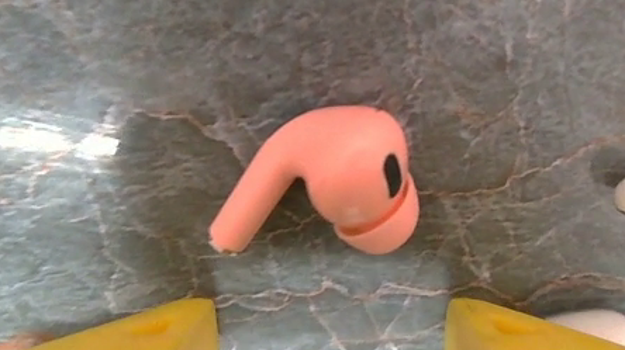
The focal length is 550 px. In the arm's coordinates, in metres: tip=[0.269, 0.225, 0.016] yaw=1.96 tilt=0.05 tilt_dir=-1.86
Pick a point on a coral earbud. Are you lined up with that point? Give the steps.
Coral earbud: at (330, 176)
Spot straight below the gripper: (332, 315)
Error right in the picture ≈ 0.000 m
Error up in the picture ≈ 0.035 m
Picture right, in the arm's axes = (cos(yaw), sin(yaw)) = (cos(1.96), sin(1.96)) = (-0.379, 0.925)
Picture up, in the arm's axes = (-sin(yaw), cos(yaw)) = (-0.925, -0.379)
Move = error right · picture right + error up · picture up = 0.000 · (-0.379, 0.925) + 0.035 · (-0.925, -0.379) = (-0.032, -0.013) m
New position = tip + move = (0.269, 0.225) + (-0.032, -0.013) = (0.237, 0.212) m
Length of the move = √((-0.032)² + (-0.013)²) = 0.035 m
Lined up (within 0.02 m)? 0.035 ≥ 0.02, so no
